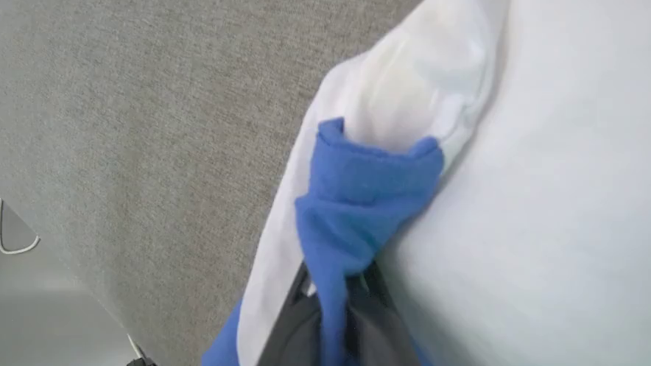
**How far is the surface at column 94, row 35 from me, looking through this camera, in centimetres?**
22.3 cm from the camera.

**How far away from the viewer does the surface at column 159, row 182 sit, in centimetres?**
It's about 18.4 cm away.

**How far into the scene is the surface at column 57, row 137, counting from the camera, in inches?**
Maybe 9.4 in.

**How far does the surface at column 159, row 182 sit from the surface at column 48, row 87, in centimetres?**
Around 13.8 cm, point to point.

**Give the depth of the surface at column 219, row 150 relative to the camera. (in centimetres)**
About 16.3 cm.

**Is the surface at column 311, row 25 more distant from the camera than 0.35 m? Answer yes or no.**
No.

